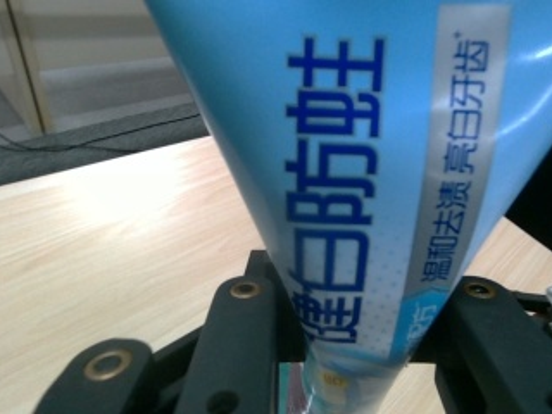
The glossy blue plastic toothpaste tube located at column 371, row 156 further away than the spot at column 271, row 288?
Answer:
no
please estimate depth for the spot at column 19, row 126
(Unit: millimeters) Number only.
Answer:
1425
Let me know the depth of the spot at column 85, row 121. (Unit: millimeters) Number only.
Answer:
1527
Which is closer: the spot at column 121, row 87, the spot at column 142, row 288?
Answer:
spot at column 142, row 288
